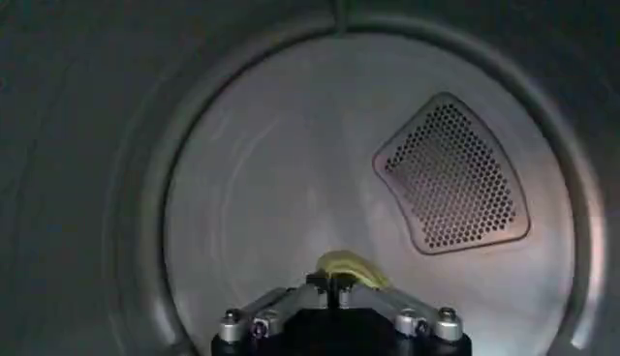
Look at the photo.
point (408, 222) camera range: 42.7 cm.
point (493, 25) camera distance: 38.2 cm.
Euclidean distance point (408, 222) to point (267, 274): 20.7 cm.
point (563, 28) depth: 35.0 cm.
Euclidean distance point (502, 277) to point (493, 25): 30.9 cm.
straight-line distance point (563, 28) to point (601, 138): 13.1 cm.
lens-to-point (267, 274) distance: 45.0 cm.
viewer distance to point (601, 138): 35.9 cm.
